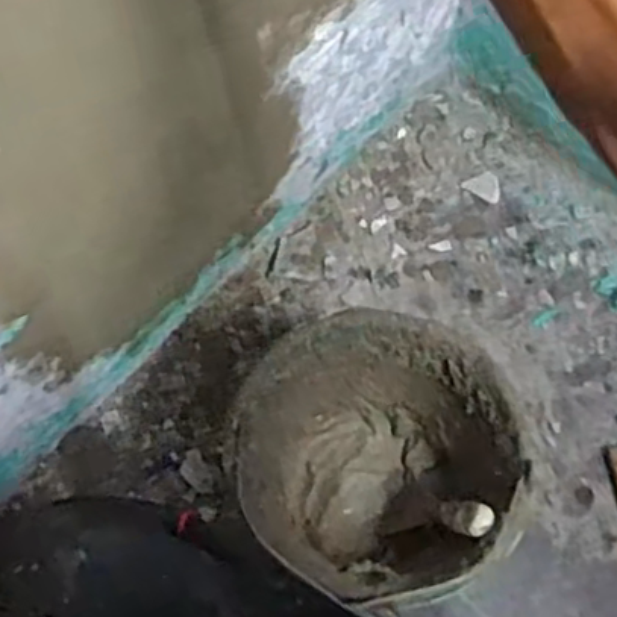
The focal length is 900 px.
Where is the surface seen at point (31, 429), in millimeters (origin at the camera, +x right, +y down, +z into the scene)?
(-291, 127, 925)

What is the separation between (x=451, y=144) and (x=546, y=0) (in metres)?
0.797

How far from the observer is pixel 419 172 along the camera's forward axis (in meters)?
1.160

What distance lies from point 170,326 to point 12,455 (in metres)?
0.231

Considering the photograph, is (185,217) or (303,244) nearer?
(185,217)

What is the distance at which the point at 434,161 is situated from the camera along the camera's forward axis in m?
1.169

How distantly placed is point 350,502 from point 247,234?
13.01 inches

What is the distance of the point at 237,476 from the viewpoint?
0.809 metres

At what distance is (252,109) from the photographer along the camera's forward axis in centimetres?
86.4

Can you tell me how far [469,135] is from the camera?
1.186 meters

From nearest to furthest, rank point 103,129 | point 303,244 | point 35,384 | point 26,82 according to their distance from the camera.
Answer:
point 26,82 → point 103,129 → point 35,384 → point 303,244

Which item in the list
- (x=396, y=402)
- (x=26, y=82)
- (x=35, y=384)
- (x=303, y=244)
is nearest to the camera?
(x=26, y=82)

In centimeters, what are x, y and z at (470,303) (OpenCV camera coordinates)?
(18.9, -0.5, 108.1)

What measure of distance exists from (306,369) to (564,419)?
0.312m

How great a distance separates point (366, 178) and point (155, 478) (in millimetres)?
458

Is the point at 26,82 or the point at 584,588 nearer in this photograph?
the point at 26,82

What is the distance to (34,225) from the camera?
703 millimetres

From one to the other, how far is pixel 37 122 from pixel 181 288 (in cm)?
40.3

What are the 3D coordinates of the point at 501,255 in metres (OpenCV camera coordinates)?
(0.230, -0.063, 1.110)

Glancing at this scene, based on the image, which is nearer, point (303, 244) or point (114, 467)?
point (114, 467)

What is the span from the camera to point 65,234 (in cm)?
74.3

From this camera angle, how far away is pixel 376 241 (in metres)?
1.114

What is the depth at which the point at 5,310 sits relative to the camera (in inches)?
29.03
